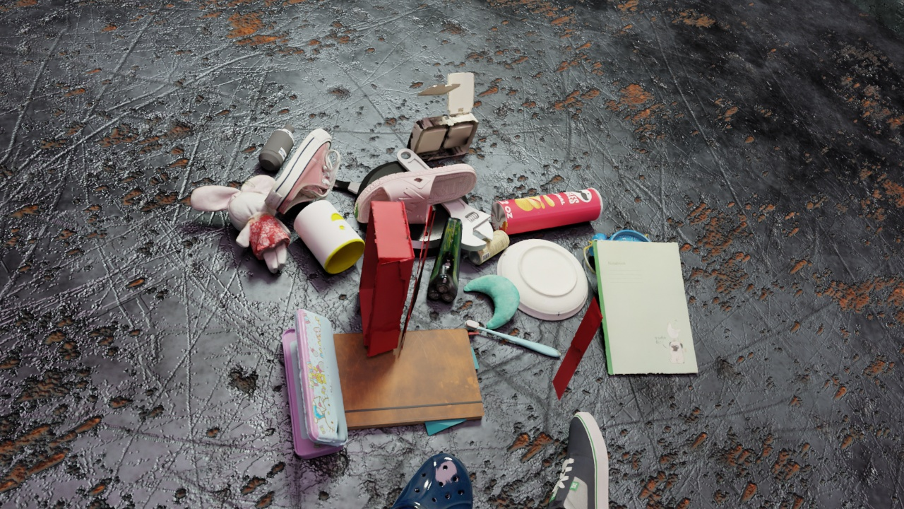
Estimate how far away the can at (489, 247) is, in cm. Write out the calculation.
Edge pixels: (472, 263), (506, 233)
Physical size ~ 8.6 cm
Apparent size = sqrt((506 - 472)**2 + (263 - 233)**2) = 45 px
Focal length ~ 650 px
Depth = focal length * physical size / apparent size = 650 * 8.6 / 45 = 124.2 cm
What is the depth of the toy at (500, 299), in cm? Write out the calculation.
Edge pixels: (481, 276), (509, 321)
Physical size ~ 9.6 cm
Apparent size = sqrt((509 - 481)**2 + (321 - 276)**2) = 53 px
Depth = focal length * physical size / apparent size = 650 * 9.6 / 53 = 117.7 cm
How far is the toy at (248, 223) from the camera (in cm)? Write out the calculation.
Edge pixels: (193, 190), (284, 266)
Physical size ~ 20.6 cm
Apparent size = sqrt((284 - 193)**2 + (266 - 190)**2) = 119 px
Depth = focal length * physical size / apparent size = 650 * 20.6 / 119 = 112.5 cm
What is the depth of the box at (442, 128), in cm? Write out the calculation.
Edge pixels: (450, 73), (450, 157)
Physical size ~ 16.9 cm
Apparent size = 157 - 73 = 84 px
Depth = focal length * physical size / apparent size = 650 * 16.9 / 84 = 130.8 cm
